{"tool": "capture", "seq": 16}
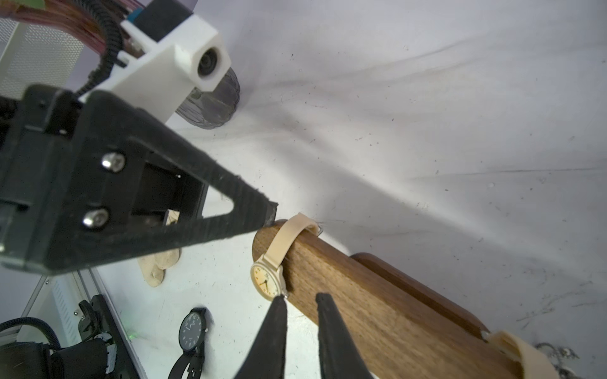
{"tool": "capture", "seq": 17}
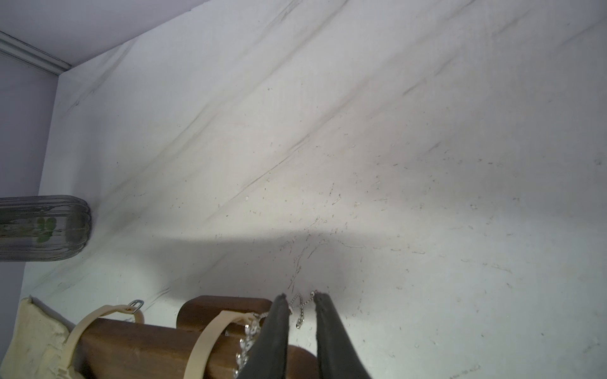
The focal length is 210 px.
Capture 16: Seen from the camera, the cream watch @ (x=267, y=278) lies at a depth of 6.2 inches.
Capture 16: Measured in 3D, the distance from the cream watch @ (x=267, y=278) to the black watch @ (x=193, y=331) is 7.8 inches.
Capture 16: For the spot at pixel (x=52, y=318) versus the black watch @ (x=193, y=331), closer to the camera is the black watch @ (x=193, y=331).
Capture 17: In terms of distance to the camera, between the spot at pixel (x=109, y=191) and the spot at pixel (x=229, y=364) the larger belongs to the spot at pixel (x=109, y=191).
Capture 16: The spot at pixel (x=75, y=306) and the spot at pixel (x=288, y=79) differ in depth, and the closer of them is the spot at pixel (x=288, y=79).
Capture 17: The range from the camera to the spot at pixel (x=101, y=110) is 15.9 inches.
